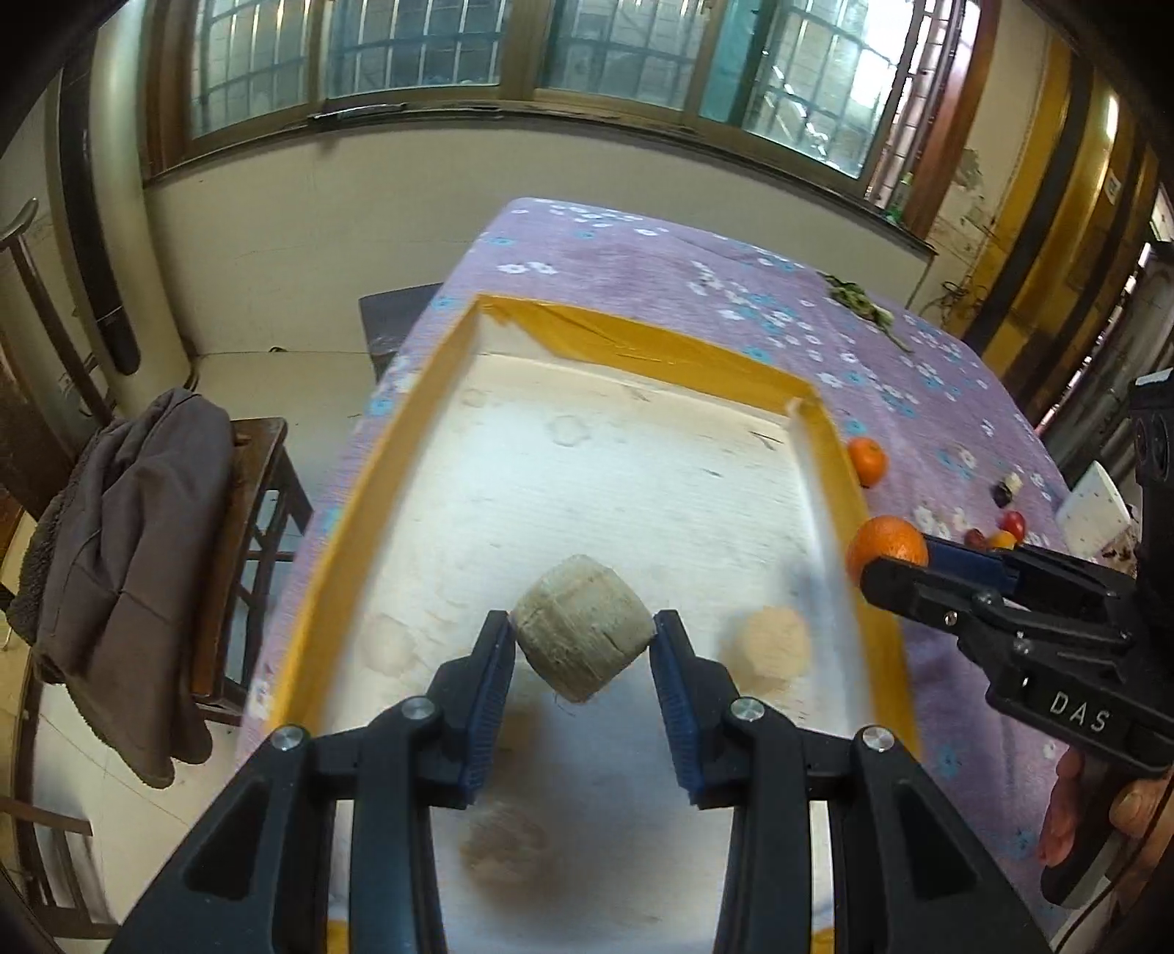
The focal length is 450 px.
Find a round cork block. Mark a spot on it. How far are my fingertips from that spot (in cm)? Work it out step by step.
Where the fingertips would meet: pixel (578, 623), depth ≈ 13.1 cm
Round cork block: pixel (580, 624), depth ≈ 10.1 cm
Forward = object depth - fingertip depth = 10.1 - 13.1 = -3.0 cm
Right of the fingertips ≈ 0.1 cm
Down from the fingertips ≈ -0.8 cm
Distance = √(forward² + right² + down²) = √((-3.0)² + 0.1² + (-0.8)²) = 3.1 cm
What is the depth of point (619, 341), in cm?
26.5
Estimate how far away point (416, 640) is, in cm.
16.0
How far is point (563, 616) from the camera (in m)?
0.102
